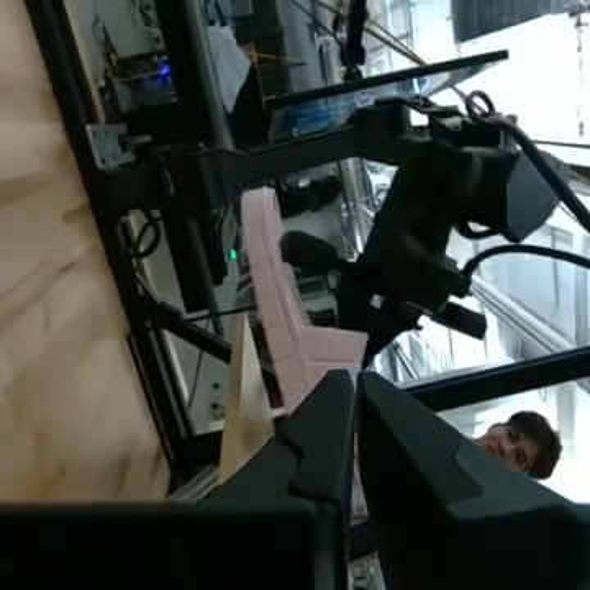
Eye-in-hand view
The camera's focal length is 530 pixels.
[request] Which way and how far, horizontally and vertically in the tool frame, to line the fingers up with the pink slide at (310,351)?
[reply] left: 0.8 centimeters, down: 11.5 centimeters
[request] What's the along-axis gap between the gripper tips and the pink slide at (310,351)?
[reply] 26.1 centimeters
